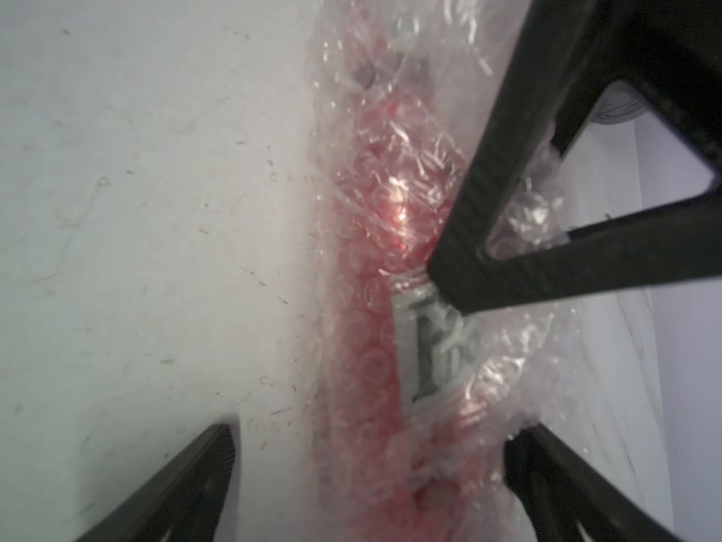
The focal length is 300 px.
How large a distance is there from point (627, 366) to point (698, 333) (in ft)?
0.41

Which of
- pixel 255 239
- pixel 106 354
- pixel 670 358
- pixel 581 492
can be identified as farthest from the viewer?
pixel 670 358

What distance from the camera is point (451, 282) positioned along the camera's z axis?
0.07 m

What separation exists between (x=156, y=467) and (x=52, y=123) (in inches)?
3.61

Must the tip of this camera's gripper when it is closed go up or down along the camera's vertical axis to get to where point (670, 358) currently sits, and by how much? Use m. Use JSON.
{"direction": "down", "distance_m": 0.051}

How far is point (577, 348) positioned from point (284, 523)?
0.24 meters

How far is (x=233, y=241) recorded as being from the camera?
4.09 inches

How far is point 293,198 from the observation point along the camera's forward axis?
115mm

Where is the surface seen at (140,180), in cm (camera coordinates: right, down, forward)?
(-6.5, -2.5, 9.1)

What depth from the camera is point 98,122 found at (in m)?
0.09

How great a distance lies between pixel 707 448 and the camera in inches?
13.38

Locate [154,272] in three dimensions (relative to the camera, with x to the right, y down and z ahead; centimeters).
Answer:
(-6.1, 0.0, 9.2)

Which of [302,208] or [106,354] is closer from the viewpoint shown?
[106,354]

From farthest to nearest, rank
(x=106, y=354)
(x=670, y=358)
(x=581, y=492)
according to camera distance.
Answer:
(x=670, y=358)
(x=106, y=354)
(x=581, y=492)

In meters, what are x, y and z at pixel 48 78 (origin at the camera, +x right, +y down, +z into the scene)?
(-0.081, -0.047, 0.081)

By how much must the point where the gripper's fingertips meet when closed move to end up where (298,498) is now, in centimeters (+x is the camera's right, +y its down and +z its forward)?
(-2.6, 2.8, 1.7)

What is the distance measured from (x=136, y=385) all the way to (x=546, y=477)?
0.12 metres

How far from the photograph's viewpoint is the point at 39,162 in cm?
7.9

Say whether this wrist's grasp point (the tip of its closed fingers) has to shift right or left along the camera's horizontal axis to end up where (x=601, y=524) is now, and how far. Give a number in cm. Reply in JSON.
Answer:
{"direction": "right", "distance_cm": 4.4}

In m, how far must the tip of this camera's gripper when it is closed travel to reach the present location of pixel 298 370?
0.04

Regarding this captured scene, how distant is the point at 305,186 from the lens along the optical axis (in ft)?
0.38

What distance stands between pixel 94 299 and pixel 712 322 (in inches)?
20.94

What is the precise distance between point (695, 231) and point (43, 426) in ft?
0.46

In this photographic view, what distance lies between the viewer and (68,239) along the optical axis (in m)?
0.08

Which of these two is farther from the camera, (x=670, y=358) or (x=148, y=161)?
(x=670, y=358)

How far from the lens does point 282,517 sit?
11.0 centimetres

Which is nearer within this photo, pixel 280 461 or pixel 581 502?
pixel 581 502
